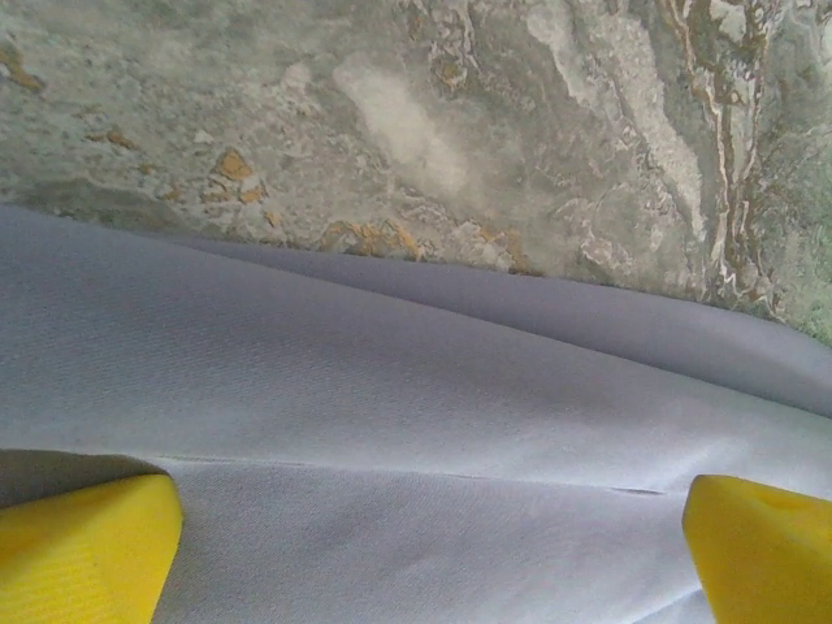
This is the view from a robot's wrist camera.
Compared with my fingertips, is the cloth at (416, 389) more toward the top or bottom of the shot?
top
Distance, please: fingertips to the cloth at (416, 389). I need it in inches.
0.8 inches
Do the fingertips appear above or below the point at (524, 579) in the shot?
above
